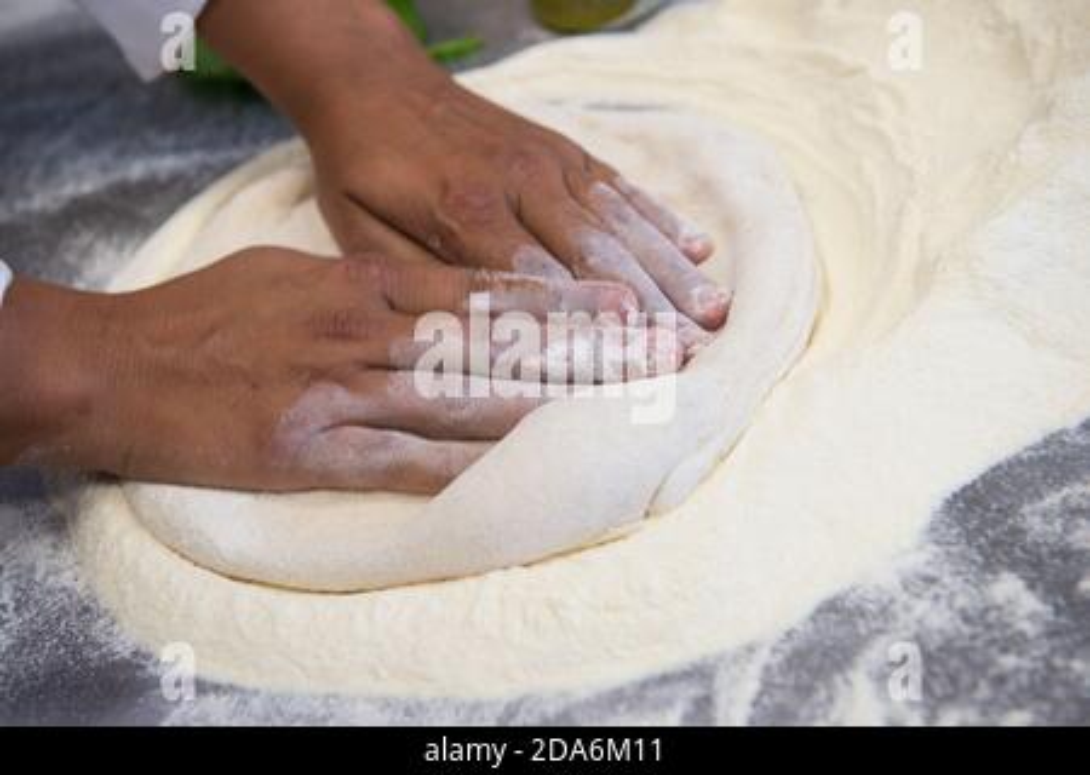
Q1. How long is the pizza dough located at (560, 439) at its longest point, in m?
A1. roughly 0.310 m

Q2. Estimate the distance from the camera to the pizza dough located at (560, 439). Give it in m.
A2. roughly 0.787 m

